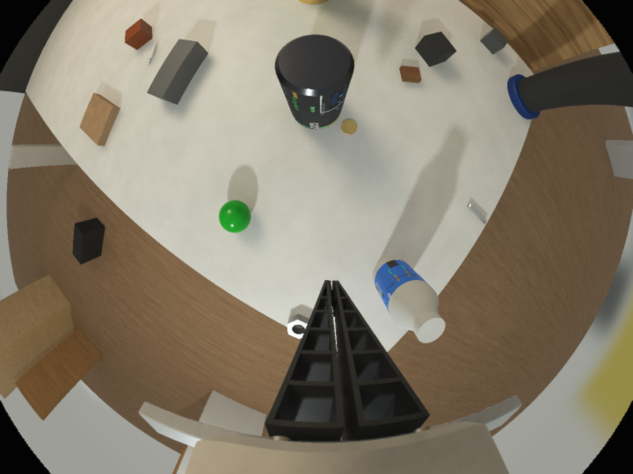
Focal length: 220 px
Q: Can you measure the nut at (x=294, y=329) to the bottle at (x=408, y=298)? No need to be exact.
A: 19 centimetres
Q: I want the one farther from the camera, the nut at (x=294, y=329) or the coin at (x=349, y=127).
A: the nut
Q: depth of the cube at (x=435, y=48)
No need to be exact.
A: 19 centimetres
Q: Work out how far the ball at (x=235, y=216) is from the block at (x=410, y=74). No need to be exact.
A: 30 centimetres
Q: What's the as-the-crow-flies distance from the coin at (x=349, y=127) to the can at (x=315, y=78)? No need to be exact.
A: 13 centimetres
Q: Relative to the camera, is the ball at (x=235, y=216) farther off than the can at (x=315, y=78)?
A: yes
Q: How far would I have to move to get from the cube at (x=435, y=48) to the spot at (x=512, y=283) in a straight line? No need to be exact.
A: 145 centimetres
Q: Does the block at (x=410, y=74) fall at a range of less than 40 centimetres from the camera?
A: yes
